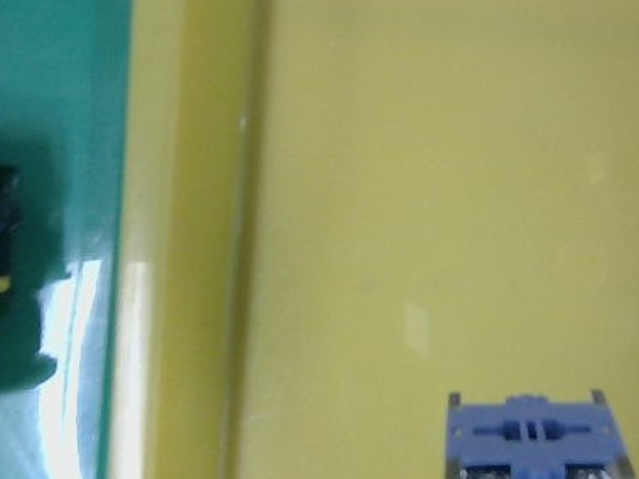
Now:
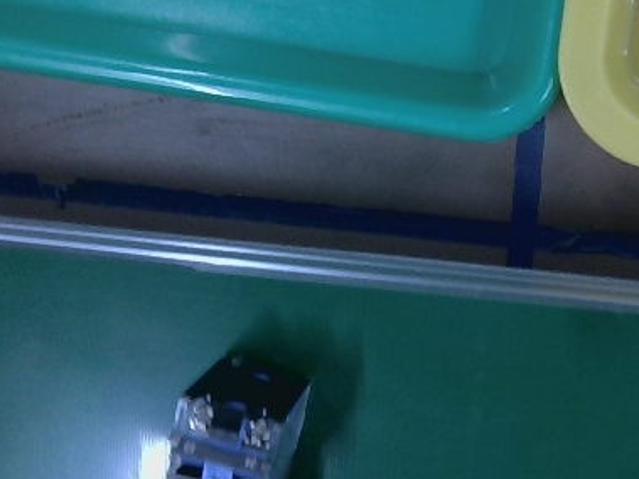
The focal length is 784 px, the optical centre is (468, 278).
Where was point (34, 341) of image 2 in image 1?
out of view
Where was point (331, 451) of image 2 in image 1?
out of view
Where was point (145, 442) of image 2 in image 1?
out of view
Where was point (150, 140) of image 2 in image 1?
out of view
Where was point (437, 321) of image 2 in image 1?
out of view
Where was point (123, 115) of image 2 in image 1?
out of view
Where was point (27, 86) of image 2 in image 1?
out of view
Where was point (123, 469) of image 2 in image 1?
out of view
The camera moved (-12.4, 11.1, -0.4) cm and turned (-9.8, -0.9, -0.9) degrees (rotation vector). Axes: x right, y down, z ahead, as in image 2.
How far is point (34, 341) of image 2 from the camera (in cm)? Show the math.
Match in image 1: out of view, so can't triangulate
Depth by eye ~ 24.2 cm
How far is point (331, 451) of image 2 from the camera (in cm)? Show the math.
Match in image 1: out of view, so can't triangulate
Depth by eye ~ 24.5 cm
